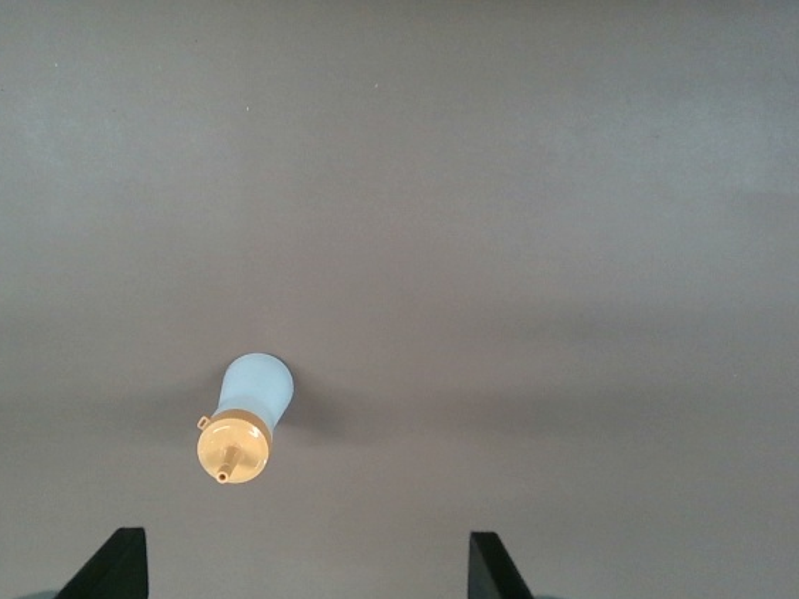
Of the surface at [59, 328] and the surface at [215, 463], the surface at [215, 463] is higher.
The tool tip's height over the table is 38.9 centimetres.
